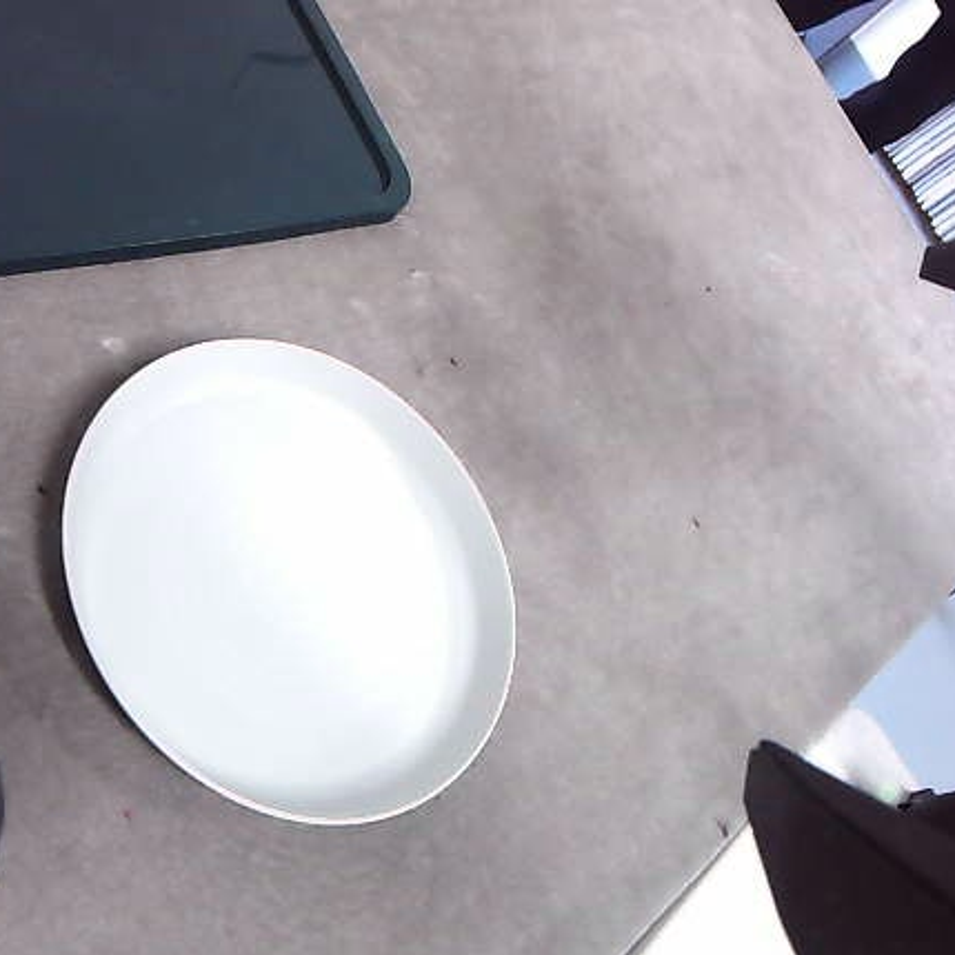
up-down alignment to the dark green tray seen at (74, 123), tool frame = Up: 8 centimetres.
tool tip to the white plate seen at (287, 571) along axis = 24 centimetres.
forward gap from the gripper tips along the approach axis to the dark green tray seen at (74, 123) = 33 centimetres.
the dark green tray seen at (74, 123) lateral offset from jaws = Left: 12 centimetres.
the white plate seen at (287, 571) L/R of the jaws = Left.
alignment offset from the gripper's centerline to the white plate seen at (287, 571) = Left: 4 centimetres, down: 7 centimetres.
